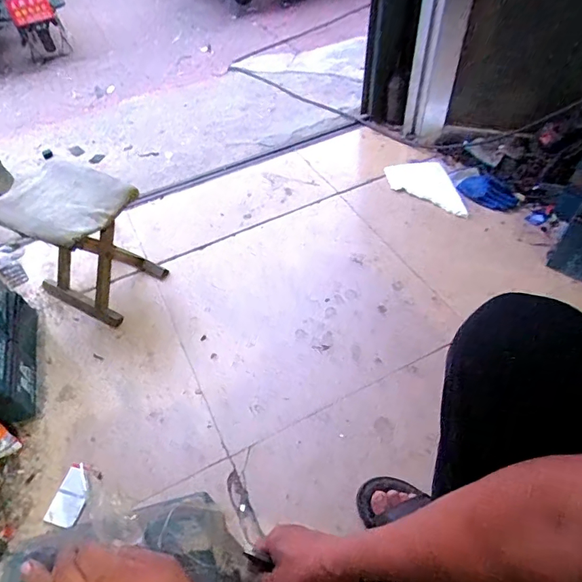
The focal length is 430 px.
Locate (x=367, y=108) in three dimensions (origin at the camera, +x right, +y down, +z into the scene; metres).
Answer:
(0.284, -0.679, 1.617)

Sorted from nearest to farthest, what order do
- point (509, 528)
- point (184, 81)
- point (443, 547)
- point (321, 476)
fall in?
point (509, 528) → point (443, 547) → point (321, 476) → point (184, 81)

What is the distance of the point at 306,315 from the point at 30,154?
149.1 centimetres

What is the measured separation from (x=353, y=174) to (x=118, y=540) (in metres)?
1.21

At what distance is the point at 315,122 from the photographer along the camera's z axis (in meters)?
1.65

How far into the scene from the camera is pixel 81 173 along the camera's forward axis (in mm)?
975

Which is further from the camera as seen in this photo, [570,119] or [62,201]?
[570,119]

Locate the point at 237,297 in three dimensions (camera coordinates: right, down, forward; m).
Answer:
(-0.137, 0.017, 1.076)

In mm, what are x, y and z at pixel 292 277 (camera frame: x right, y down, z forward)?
(2, -33, 1106)

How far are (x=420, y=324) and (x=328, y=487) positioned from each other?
43.7 cm

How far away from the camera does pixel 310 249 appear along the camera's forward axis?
3.855 ft

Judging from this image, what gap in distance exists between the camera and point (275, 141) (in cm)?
154.0

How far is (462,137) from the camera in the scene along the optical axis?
145.1 cm

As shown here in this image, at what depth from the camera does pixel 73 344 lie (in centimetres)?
101.8

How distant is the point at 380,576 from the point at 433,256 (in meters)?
0.87

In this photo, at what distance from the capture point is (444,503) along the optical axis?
390mm

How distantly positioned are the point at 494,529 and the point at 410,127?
1.43 meters

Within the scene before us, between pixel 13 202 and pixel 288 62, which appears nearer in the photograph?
pixel 13 202

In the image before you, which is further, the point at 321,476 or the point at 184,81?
the point at 184,81

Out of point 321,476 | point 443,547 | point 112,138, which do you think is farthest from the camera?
point 112,138

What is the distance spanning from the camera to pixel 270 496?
30.22 inches

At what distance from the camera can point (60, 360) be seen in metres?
0.99

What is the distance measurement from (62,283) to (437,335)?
0.95 meters
